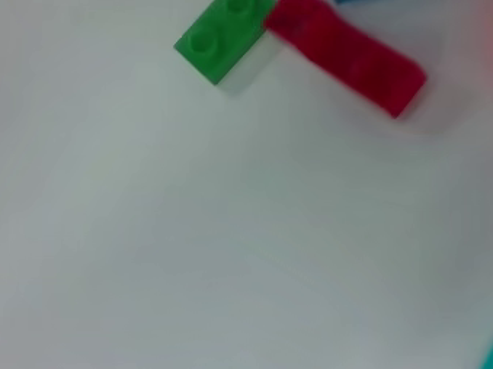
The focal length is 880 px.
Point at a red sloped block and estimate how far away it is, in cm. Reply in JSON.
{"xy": [359, 61], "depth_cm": 25.3}
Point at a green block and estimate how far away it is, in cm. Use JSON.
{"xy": [226, 29], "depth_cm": 26.7}
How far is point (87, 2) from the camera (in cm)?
28.9
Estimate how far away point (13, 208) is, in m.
0.287
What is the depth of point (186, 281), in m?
0.267
